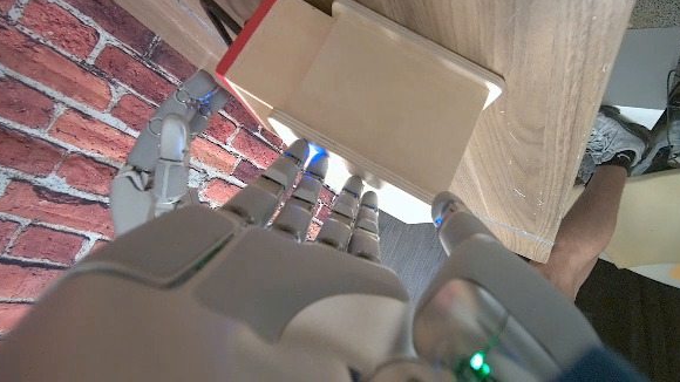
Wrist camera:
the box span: 19.6 centimeters
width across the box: 10.9 centimeters
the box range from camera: 19.9 centimeters
